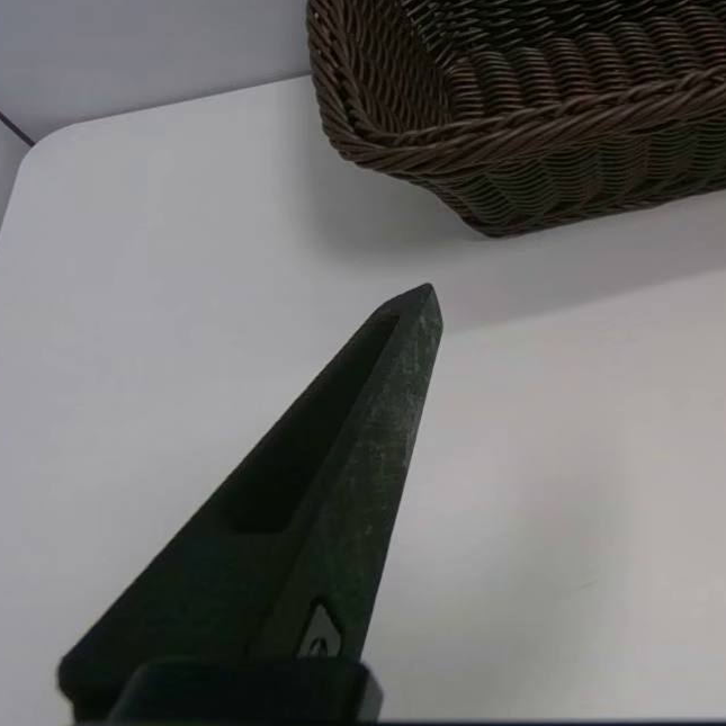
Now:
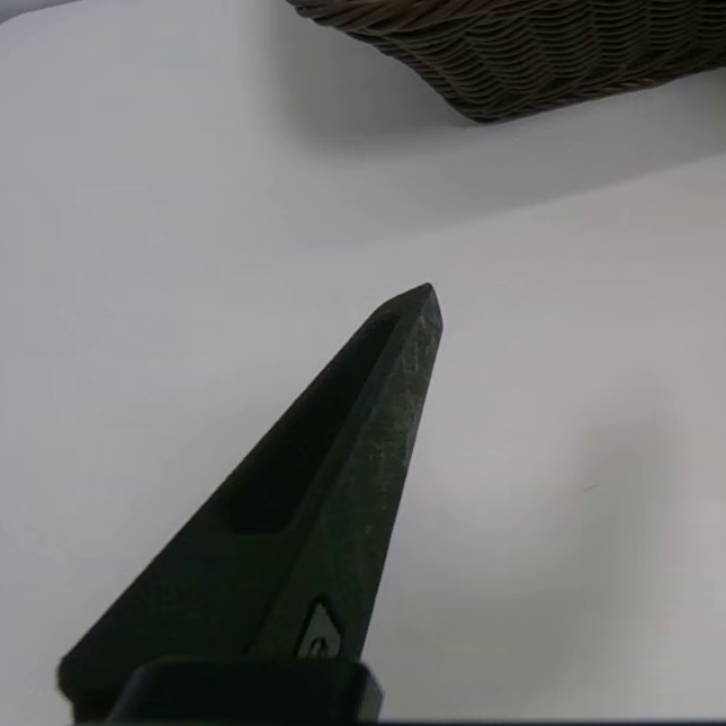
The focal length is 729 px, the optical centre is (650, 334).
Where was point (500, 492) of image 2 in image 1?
[504, 588]
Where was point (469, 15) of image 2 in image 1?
[493, 161]
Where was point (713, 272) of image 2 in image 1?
[703, 383]
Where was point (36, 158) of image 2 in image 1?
[77, 259]
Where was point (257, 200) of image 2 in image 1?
[282, 305]
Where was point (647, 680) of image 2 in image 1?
out of view
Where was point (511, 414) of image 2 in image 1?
[516, 514]
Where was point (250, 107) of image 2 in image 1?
[279, 216]
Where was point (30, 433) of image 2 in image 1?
[59, 524]
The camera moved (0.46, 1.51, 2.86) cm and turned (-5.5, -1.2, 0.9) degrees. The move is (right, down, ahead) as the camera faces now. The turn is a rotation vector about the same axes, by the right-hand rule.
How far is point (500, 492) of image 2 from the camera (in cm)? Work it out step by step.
In image 1: (504, 588)
Lens distortion: small
With the camera's turn undone = (504, 588) rotated by (5.5, 1.2, -0.9) degrees = (527, 513)
Disparity in x = 527 - 500 = 27 px
Pixels from centre = 527 - 650 = -123 px
Depth = (focal length * move right - pixels from centre * move ahead) / disparity = (729 * 0.46 - (-123) * 2.86) / 27 = (335.34 - (-351.78)) / 27 = 687.12 / 27 = 25.4 cm
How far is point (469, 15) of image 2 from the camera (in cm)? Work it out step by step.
In image 1: (493, 161)
Lens distortion: small
With the camera's turn undone = (493, 161) rotated by (5.5, 1.2, -0.9) degrees = (501, 89)
Disparity in y = 89 - 15 = 74 px
Pixels from centre = 89 - 334 = -245 px
Depth = (focal length * move down - pixels from centre * move ahead) / disparity = (729 * 1.51 - (-245) * 2.86) / 74 = (1100.79 - (-700.7)) / 74 = 1801.49 / 74 = 24.3 cm
